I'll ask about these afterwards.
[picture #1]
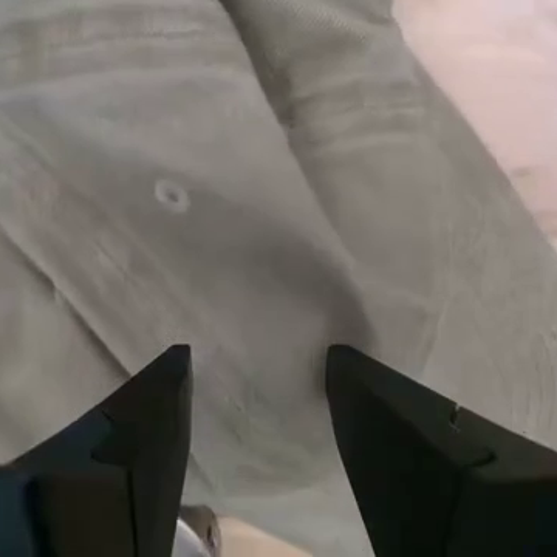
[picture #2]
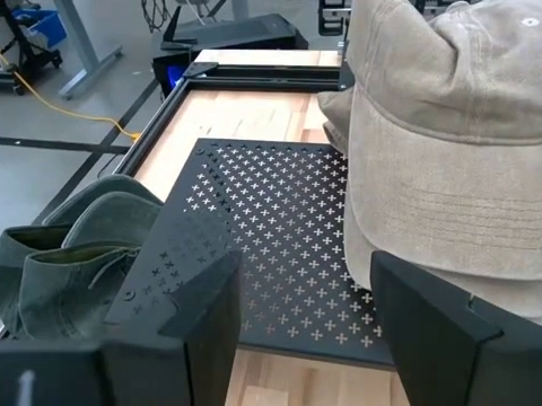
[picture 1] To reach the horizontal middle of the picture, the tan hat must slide right.
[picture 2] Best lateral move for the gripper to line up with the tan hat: right.
